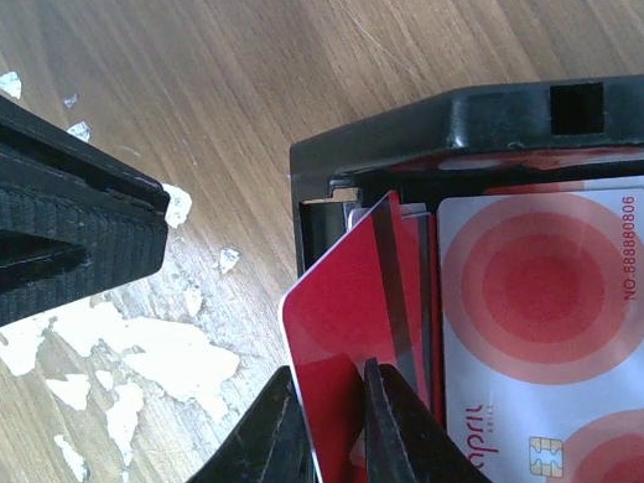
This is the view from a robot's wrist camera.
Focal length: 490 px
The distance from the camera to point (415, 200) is 12.8 cm.
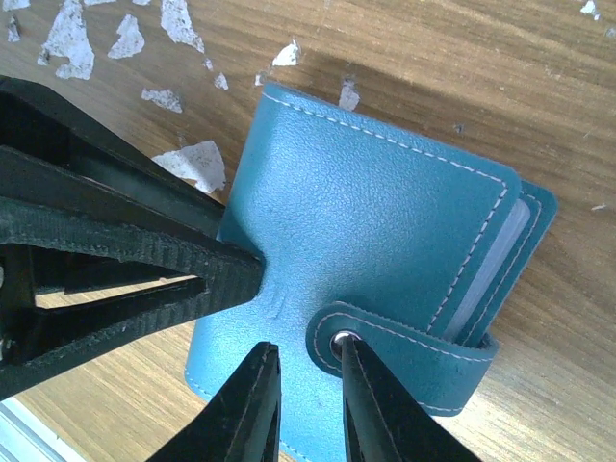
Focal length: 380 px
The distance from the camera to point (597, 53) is 8.8 cm.
